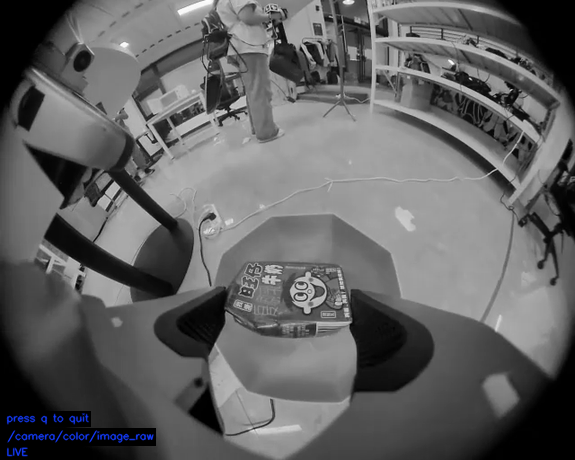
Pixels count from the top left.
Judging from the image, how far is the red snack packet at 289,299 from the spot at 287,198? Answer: 55.6 cm.
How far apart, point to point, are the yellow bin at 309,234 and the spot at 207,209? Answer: 67.9 cm.
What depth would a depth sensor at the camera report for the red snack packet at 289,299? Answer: 9.8 cm.
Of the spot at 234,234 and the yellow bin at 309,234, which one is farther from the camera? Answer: The spot at 234,234.
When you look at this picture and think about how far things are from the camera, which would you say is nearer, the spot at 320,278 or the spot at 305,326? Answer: The spot at 305,326.
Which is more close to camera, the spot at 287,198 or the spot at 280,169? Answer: The spot at 287,198.
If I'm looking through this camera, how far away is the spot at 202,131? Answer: 246.0 cm.
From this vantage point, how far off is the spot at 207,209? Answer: 68.5 cm.
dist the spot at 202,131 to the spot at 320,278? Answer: 381.3 cm.
